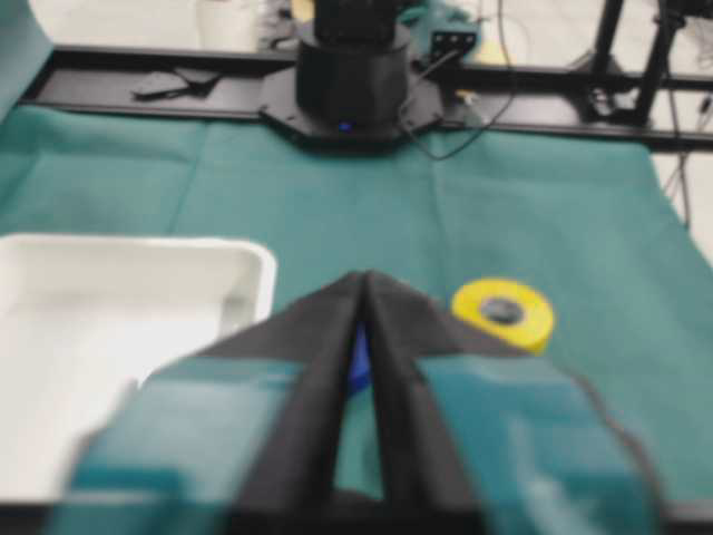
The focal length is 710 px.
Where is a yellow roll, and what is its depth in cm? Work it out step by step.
Position in the image: (504, 307)
Opposite edges: (462, 287), (552, 332)
Span in pixels = sqrt((552 - 462)^2 + (332 - 287)^2) = 101 px
Physical span ≈ 7.4 cm
Depth = focal length * physical span / span in pixels = 710 * 7.4 / 101 = 52.0 cm
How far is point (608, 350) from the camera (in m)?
0.529
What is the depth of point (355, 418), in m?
0.466
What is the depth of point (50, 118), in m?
0.767
